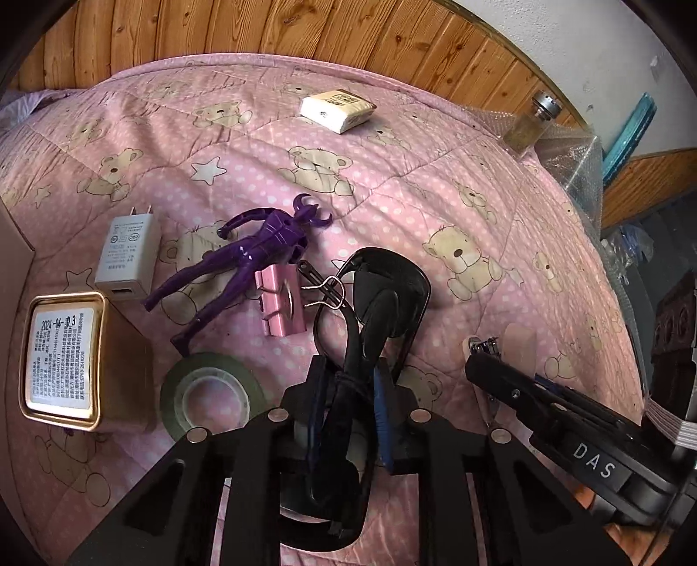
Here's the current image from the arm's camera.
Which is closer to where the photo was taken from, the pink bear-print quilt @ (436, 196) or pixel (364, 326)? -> pixel (364, 326)
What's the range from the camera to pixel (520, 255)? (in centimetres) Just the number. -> 24.4
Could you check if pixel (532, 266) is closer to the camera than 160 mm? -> no
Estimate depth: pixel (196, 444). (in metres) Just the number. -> 0.060
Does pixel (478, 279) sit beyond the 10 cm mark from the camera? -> yes
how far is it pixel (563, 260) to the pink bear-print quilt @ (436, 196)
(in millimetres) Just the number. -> 244
